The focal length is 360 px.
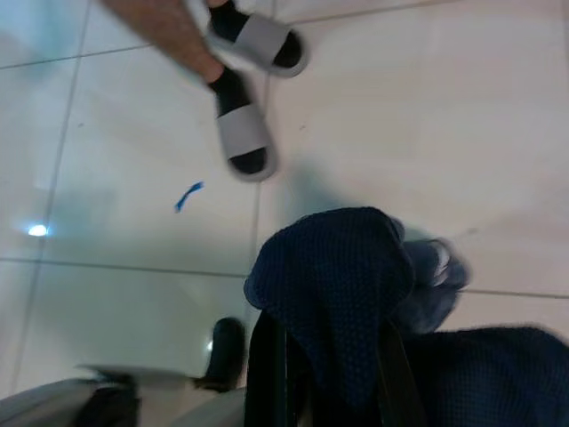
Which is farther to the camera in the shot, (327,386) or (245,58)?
(245,58)

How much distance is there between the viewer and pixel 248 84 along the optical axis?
2.649 feet

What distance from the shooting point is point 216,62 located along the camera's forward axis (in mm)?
692

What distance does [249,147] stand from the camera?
0.72m

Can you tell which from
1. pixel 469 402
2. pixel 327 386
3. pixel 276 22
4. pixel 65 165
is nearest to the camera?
pixel 327 386

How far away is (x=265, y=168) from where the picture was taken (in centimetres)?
73.6

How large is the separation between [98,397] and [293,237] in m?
0.36

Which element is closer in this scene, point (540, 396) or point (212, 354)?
point (540, 396)

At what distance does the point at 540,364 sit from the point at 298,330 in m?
0.07

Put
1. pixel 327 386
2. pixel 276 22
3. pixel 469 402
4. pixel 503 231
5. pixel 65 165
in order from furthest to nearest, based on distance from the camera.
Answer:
pixel 65 165, pixel 276 22, pixel 503 231, pixel 469 402, pixel 327 386

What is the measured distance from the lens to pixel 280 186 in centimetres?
74.2

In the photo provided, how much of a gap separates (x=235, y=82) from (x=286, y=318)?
0.73m

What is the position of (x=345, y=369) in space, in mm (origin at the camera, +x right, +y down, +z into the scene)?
(11, 29, 65)

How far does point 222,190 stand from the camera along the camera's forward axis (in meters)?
0.78

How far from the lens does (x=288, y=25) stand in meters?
0.81

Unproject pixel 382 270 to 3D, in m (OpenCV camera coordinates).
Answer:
(0.020, 0.013, 0.075)

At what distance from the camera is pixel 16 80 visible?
1.04 metres

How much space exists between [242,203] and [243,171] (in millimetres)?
68

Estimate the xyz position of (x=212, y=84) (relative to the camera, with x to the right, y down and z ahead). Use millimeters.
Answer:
(-145, -249, 721)

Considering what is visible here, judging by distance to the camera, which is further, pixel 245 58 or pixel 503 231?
pixel 245 58

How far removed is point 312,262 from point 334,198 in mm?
641

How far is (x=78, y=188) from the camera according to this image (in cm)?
90.7
